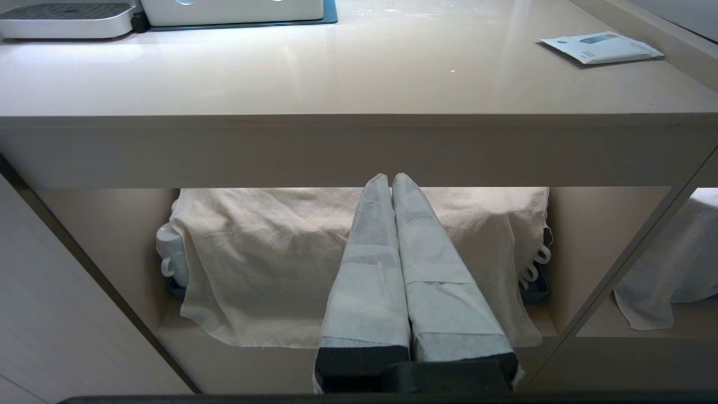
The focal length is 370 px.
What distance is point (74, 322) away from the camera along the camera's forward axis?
663 millimetres

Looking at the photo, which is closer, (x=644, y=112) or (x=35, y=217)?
(x=644, y=112)

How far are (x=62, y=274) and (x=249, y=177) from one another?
0.38 meters

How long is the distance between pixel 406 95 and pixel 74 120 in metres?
0.35

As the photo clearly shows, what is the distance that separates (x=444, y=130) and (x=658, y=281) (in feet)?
2.12

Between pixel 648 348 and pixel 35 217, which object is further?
pixel 648 348

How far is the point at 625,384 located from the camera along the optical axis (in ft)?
2.85

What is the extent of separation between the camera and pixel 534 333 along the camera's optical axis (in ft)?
2.36

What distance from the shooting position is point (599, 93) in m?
0.40

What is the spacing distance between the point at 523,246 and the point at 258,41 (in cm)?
57.7

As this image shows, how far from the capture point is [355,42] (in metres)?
0.52

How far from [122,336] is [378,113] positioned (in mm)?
673

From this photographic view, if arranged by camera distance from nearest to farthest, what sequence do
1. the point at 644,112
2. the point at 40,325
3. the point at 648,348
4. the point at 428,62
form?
1. the point at 644,112
2. the point at 428,62
3. the point at 40,325
4. the point at 648,348

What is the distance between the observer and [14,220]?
18.64 inches

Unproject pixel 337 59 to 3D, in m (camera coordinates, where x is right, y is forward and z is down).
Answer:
(-0.031, 0.479, -0.193)

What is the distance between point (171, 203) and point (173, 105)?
430 mm

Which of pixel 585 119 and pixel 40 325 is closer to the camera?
pixel 585 119

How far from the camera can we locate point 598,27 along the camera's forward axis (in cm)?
56.3

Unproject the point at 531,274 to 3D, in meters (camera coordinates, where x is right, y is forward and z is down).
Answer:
(0.346, 0.740, 0.138)

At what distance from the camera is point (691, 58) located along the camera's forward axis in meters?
0.43

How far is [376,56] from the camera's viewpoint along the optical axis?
1.587 ft

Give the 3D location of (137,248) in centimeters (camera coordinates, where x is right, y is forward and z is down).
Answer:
(-41.0, 66.6, 7.9)

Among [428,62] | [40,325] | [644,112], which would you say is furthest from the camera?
[40,325]
